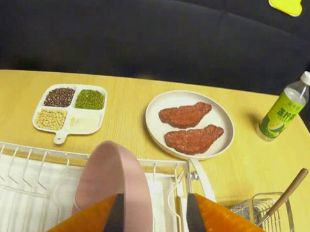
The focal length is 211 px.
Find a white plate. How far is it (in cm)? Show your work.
Location: (221, 117)
Edges: (148, 106), (231, 145)
Size in pixels = √((231 − 148)² + (145 − 106)²) = 92 px
True size ≈ 20.3 cm
Distance from the camera = focal length × true size / size in pixels = 211 × 20.3 / 92 = 46.6 cm
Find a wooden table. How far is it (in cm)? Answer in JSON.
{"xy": [131, 91], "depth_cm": 52.2}
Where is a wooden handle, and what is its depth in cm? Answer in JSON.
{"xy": [289, 191], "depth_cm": 24.4}
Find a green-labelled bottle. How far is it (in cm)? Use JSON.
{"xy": [285, 108], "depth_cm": 39.7}
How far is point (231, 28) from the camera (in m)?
0.552
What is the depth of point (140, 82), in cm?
55.4
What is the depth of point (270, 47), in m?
0.626
